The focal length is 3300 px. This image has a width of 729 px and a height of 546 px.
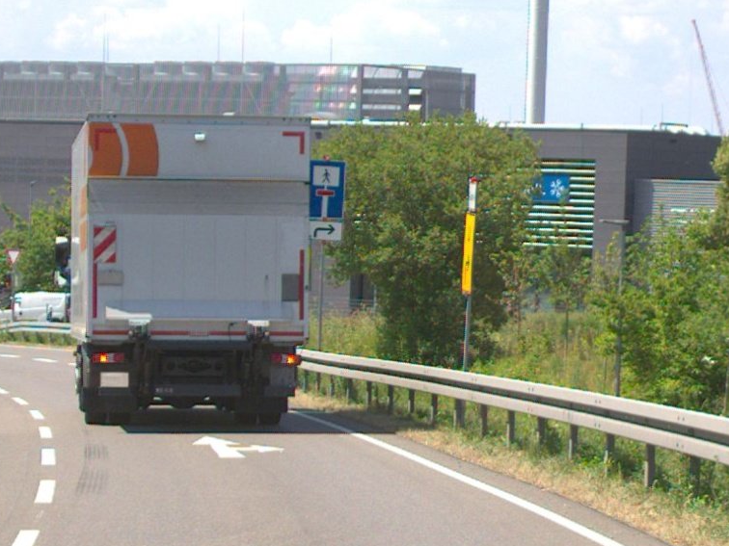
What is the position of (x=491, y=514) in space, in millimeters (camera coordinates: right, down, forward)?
(901, 1702, 23373)

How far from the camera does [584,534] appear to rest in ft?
70.1

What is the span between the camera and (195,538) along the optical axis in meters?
20.9

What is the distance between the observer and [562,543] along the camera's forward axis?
66.9 ft

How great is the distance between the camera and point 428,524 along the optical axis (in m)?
22.2

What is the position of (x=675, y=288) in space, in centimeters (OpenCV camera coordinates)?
(693, 35, 7343)

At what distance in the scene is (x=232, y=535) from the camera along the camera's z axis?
21.1 metres

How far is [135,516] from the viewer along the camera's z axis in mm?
22891

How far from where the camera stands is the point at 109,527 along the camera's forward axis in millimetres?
21762

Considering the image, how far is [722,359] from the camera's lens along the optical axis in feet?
236

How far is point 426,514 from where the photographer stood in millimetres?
23249
